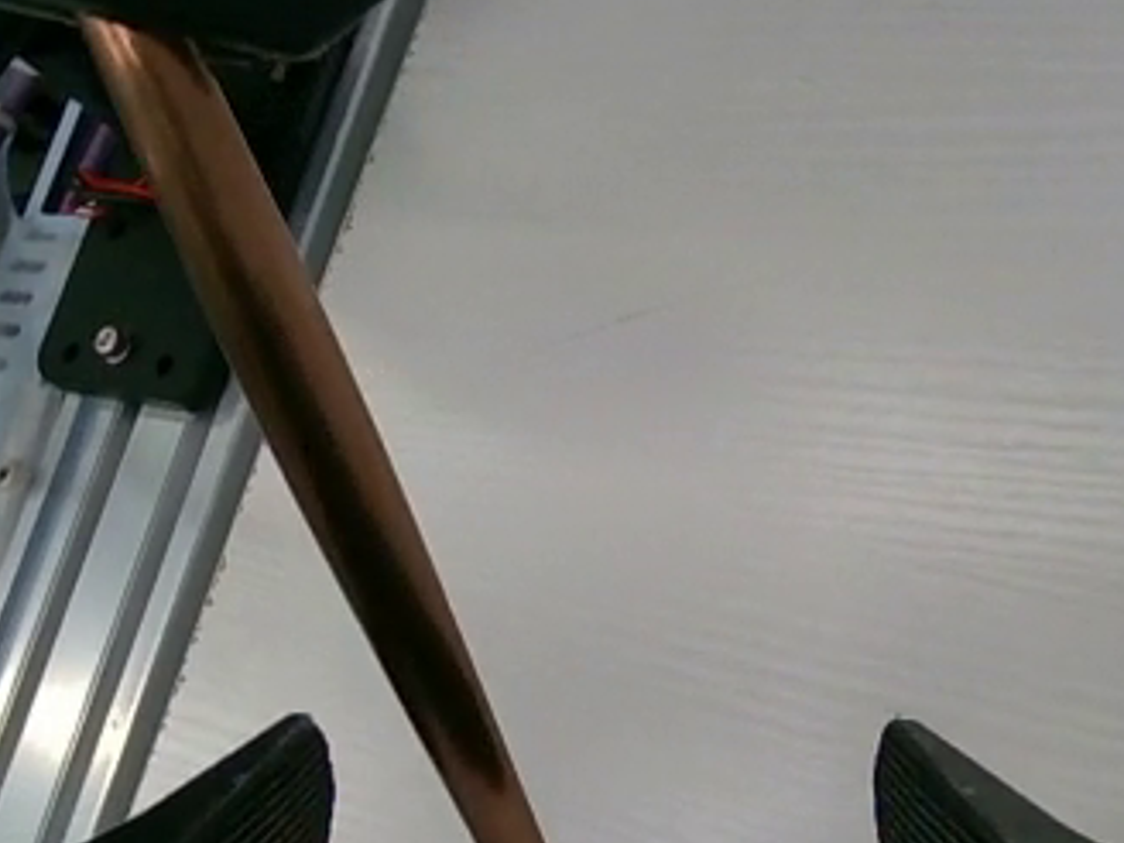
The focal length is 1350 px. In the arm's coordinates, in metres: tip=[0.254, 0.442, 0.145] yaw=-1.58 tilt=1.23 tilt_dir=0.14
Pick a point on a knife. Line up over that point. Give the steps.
Knife: at (375, 563)
Spot straight below the gripper: (593, 756)
Offset right in the picture ≈ -0.006 m
Offset up in the picture ≈ 0.011 m
Picture right, in the arm's axes = (cos(yaw), sin(yaw)) = (cos(-1.58), sin(-1.58)) = (-0.009, -1.000)
Picture up, in the arm's axes = (-sin(yaw), cos(yaw)) = (1.000, -0.009)
Move = offset right × picture right + offset up × picture up = -0.006 × (-0.009, -1.000) + 0.011 × (1.000, -0.009) = (0.011, 0.006) m
New position = tip + move = (0.254, 0.442) + (0.011, 0.006) = (0.265, 0.448) m
Length of the move = √(0.011² + 0.006²) = 0.013 m
Lined up before the move (within 0.02 m)? 0.013 < 0.02, so yes
